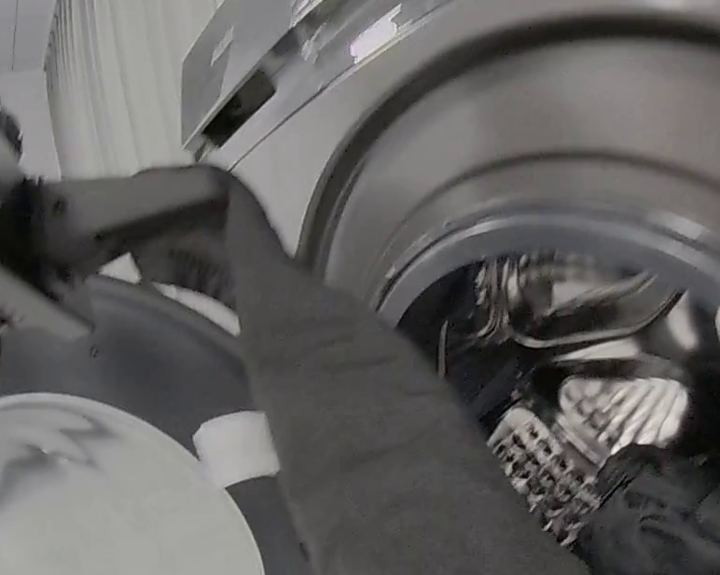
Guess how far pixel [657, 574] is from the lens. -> 27 cm
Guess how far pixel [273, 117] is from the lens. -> 32 cm
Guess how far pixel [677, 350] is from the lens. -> 42 cm
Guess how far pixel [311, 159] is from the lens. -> 30 cm
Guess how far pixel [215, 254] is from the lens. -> 20 cm
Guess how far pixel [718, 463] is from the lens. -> 33 cm
